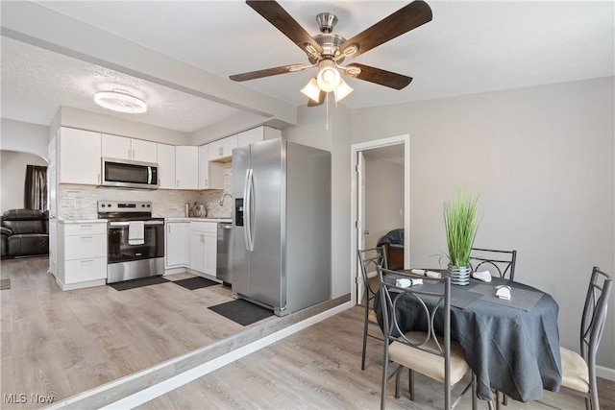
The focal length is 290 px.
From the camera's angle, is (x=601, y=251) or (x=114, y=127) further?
(x=114, y=127)

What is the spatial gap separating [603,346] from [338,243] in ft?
7.89

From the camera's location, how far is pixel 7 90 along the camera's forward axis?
334 cm

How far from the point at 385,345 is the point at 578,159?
85.9 inches

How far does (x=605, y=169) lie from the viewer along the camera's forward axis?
2.21m

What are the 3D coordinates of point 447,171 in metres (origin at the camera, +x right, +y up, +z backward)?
(1.43, 0.34, -2.92)

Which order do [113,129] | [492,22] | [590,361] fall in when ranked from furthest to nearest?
[113,129] > [492,22] > [590,361]

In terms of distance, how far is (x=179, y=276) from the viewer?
15.4ft

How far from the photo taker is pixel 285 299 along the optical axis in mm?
2926

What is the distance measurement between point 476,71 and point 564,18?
27.3 inches

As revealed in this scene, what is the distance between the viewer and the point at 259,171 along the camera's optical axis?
3.11m

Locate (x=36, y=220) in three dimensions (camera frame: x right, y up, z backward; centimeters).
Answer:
(-614, -35, -650)

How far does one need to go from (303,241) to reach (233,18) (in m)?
2.09

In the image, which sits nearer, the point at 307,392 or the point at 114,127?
the point at 307,392

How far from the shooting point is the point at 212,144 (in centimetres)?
477

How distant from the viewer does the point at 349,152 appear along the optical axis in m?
3.67

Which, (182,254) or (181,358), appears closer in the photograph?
(181,358)

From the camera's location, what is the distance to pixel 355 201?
368cm

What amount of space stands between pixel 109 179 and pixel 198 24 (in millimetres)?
3345

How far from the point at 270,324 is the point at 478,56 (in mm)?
2852

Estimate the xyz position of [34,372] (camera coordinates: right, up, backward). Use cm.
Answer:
(-187, -114, -196)

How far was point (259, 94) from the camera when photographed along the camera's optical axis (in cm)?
319

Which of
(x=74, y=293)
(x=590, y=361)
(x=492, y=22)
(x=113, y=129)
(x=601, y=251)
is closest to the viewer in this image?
(x=590, y=361)
